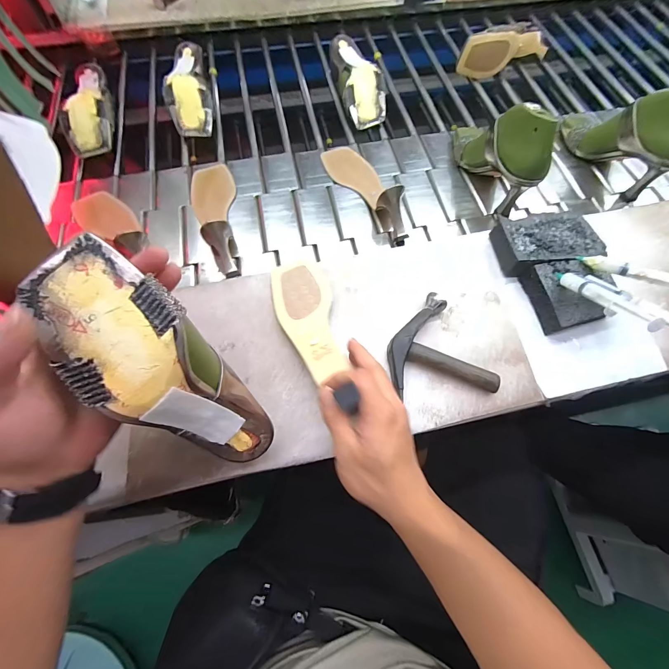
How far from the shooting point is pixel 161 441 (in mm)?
343

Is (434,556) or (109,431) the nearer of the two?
(109,431)

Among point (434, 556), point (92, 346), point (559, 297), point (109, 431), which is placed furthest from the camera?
point (559, 297)

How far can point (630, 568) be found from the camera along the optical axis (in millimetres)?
777

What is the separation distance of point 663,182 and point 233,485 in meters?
1.08

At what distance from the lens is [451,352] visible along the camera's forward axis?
1.317 ft

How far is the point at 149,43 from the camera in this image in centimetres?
73.6

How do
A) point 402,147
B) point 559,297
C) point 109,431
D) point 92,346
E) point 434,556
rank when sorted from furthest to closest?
1. point 402,147
2. point 559,297
3. point 434,556
4. point 109,431
5. point 92,346

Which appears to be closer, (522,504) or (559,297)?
(559,297)

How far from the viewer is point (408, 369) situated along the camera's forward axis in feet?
1.30

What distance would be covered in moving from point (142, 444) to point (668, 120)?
85.6cm

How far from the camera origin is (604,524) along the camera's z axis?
2.718 feet

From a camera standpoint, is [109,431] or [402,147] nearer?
[109,431]

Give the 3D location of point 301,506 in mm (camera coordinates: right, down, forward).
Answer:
(-48, 255, 475)

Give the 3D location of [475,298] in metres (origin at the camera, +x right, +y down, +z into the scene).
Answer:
(0.190, -0.049, 0.432)

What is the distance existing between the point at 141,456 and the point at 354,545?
31.5 cm

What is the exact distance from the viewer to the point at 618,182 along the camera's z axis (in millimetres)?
646

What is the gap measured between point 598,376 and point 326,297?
35.5cm

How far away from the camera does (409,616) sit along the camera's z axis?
0.41 metres

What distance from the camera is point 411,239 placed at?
21.04 inches

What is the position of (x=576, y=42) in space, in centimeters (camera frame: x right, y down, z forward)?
(62.2, -75.1, 82.6)

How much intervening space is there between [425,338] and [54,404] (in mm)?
360

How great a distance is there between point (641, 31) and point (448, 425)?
1238 mm
